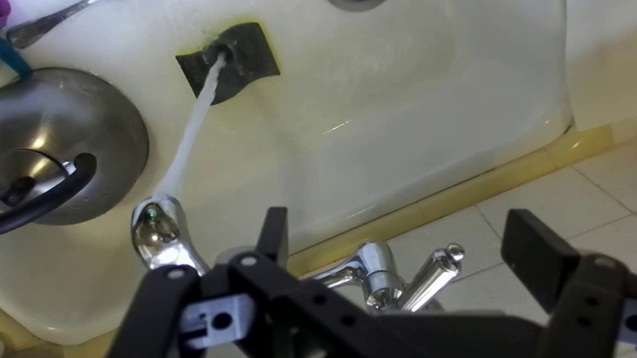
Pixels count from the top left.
**Question:** I'd like the distance from the camera to the sponge @ (250, 47). Answer in mm. Roughly is fine.
**Answer:** 508

**Question:** Please tell me the depth of the point at (114, 313) as seen from the camera. Answer in mm. Roughly is fine.
**Answer:** 541

**Question:** Check whether the distance from the camera to the tap handle @ (431, 281) exceeds 430 millimeters. Return a boolean.
**Answer:** false

**Question:** Say the depth of the sink @ (403, 118). Answer in mm. Roughly is fine.
**Answer:** 563

**Question:** In this photo, does the point at (261, 22) lie less than 1000 millimeters from the point the shot was taken from? Return a boolean.
**Answer:** true

**Question:** Does the point at (174, 285) fall at a range of less than 200 millimeters from the camera? Return a boolean.
**Answer:** true

**Question:** distance camera the point at (0, 96)
Answer in mm. Roughly is fine.
**Answer:** 457

